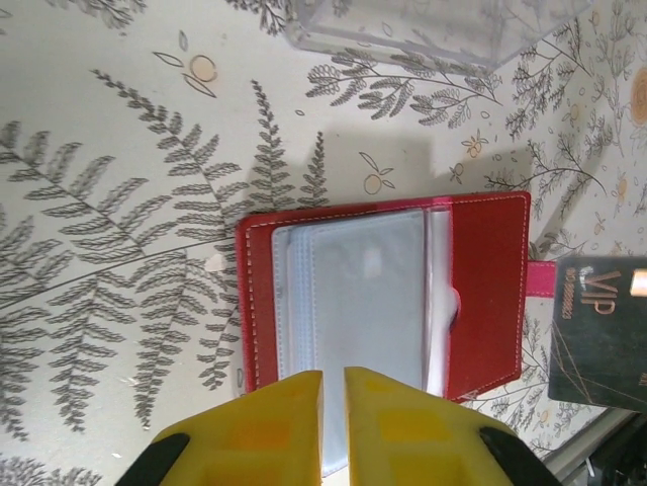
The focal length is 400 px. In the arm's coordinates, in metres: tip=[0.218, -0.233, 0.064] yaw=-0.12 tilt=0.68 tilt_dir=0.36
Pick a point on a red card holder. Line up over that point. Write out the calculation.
Red card holder: pixel (488, 222)
Going straight down, the gripper lands at: (256, 333)
Offset right in the image ~ 0.121 m
Offset up in the image ~ 0.028 m
Image right, in the arm's axes = (cos(yaw), sin(yaw)) = (cos(-0.12), sin(-0.12)) = (0.993, -0.120)
Image up, in the arm's axes = (-sin(yaw), cos(yaw)) = (0.120, 0.993)
Move = offset right * image right + offset up * image up = 0.121 * (0.993, -0.120) + 0.028 * (0.120, 0.993) = (0.124, 0.013) m
Target = tip + move = (0.218, -0.233) + (0.124, 0.013) = (0.342, -0.220) m
Distance to move = sqrt(0.124**2 + 0.013**2) = 0.125 m
Lined up before moving (within 0.02 m)? 0.125 >= 0.02, so no
